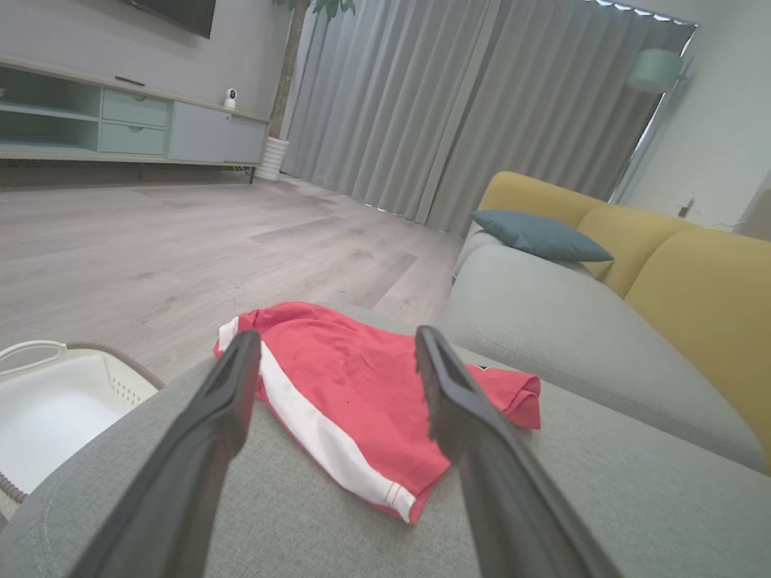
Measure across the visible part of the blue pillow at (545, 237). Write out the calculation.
True span ≈ 64.3 cm
Opposite edges: (472, 213), (611, 259)
Span in pixels = √((611 - 472)² + (259 - 213)²) = 146 px
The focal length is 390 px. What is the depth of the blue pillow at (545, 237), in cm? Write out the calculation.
Distance from the camera = focal length · true span / span in pixels = 390 · 64.3 / 146 = 171.8 cm
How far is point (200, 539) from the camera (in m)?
0.066
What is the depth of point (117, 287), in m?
1.160
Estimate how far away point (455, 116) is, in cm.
349.1
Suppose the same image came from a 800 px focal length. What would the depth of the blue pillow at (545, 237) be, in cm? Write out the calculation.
Distance from the camera = focal length · true span / span in pixels = 800 · 64.3 / 146 = 352.3 cm
